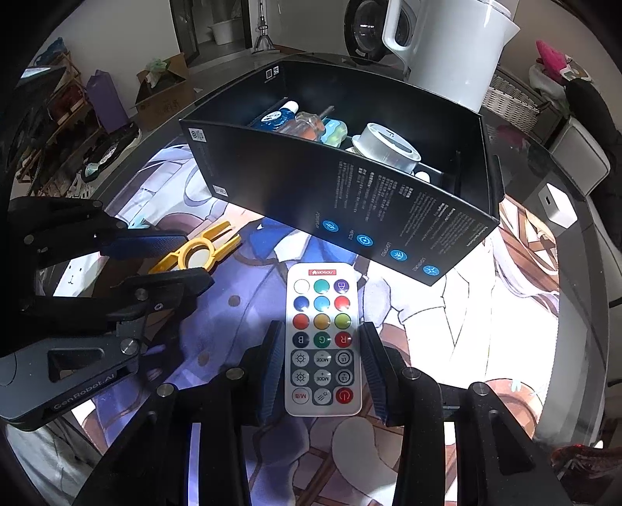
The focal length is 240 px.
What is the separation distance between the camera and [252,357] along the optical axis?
0.09m

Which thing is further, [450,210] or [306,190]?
[306,190]

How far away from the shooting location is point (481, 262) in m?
0.15

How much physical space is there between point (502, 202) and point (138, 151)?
423 millimetres

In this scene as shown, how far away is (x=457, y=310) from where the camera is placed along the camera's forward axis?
138 millimetres

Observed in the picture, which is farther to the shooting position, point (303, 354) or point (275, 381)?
point (303, 354)

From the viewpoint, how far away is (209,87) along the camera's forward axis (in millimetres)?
1166

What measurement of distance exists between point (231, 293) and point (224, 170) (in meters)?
0.08

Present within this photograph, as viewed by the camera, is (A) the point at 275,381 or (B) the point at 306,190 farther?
(B) the point at 306,190

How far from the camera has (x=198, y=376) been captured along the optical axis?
116 mm

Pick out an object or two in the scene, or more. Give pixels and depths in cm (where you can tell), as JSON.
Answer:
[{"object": "white kettle", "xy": [455, 46]}, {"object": "black box", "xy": [311, 194], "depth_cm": 12.2}, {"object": "white remote", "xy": [322, 338], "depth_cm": 12.1}, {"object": "small white adapter", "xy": [558, 204]}]

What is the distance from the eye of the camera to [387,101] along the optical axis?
0.499 ft

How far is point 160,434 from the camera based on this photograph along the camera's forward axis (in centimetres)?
4.3

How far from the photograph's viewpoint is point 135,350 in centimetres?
6.9

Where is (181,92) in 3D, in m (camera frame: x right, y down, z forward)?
(-0.773, -0.976, 0.868)

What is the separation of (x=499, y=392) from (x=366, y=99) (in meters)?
0.24

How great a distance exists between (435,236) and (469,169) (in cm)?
6.9

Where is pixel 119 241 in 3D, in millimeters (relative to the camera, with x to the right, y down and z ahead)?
(-111, -16, 95)
